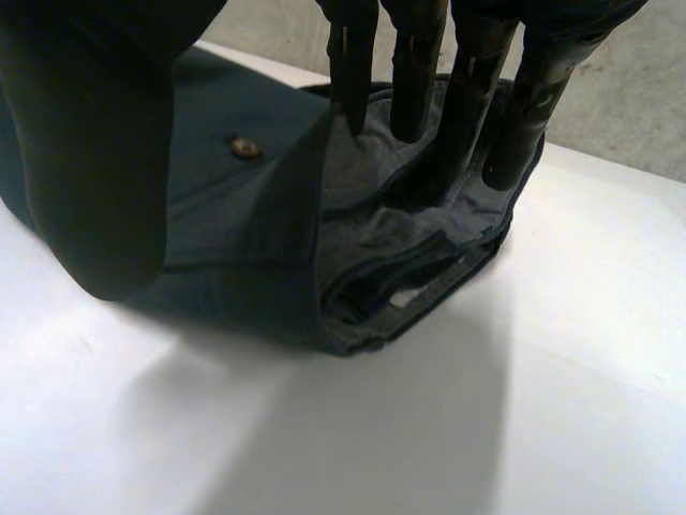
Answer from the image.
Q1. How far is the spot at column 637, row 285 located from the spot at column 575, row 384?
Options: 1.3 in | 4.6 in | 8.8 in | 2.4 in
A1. 4.6 in

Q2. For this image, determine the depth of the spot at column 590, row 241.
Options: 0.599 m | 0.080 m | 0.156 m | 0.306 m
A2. 0.306 m

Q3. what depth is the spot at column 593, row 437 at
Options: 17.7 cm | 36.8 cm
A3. 17.7 cm

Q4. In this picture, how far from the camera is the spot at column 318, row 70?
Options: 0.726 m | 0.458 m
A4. 0.726 m

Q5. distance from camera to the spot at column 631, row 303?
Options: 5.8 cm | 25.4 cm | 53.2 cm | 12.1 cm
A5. 25.4 cm

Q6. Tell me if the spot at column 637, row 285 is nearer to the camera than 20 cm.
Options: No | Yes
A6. No

